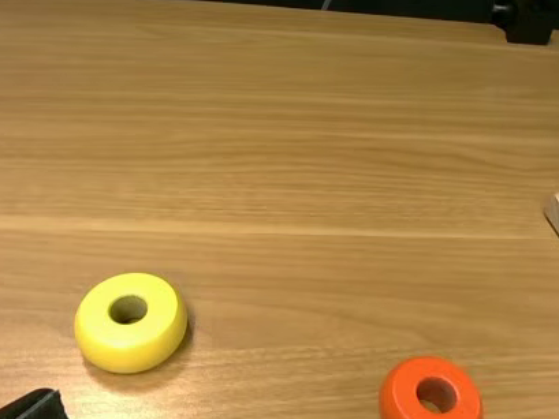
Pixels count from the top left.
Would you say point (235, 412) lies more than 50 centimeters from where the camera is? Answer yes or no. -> No
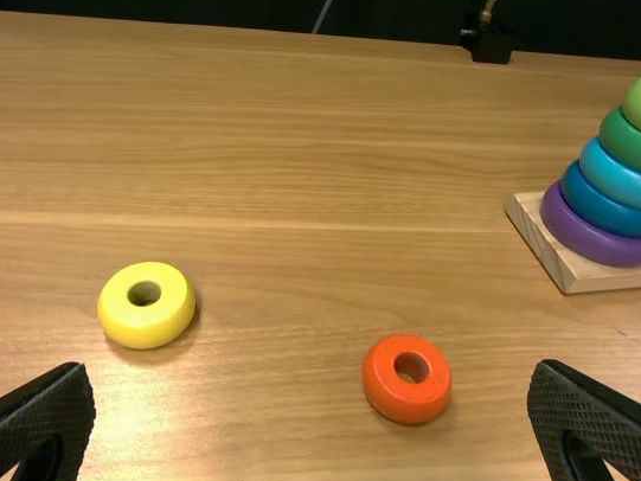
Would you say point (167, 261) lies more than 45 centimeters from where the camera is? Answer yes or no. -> No
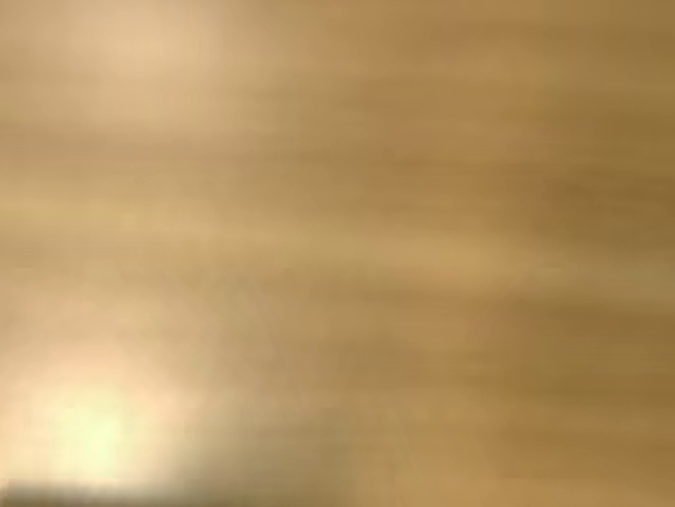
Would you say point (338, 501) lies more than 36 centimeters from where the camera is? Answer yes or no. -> No
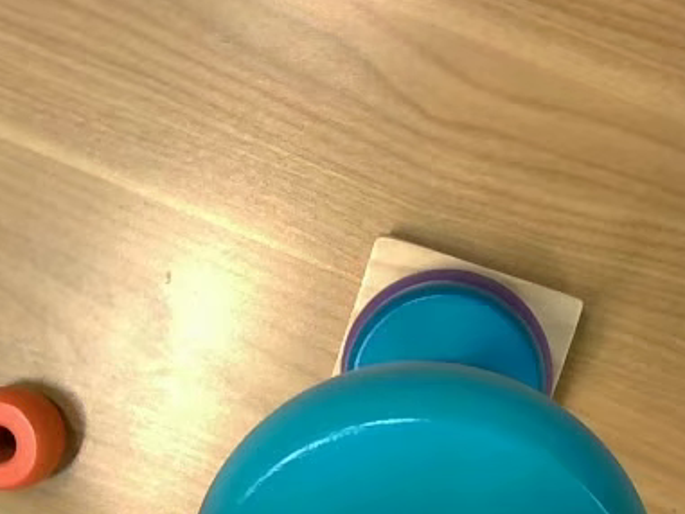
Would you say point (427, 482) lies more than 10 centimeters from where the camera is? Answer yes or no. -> No
